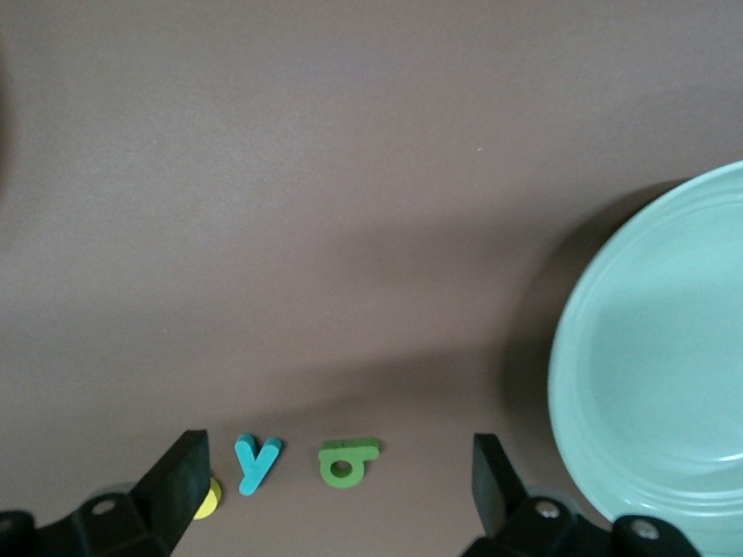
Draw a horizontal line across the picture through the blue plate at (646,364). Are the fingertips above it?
No.
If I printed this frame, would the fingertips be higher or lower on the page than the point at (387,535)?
Higher.
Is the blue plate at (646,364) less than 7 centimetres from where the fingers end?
No.
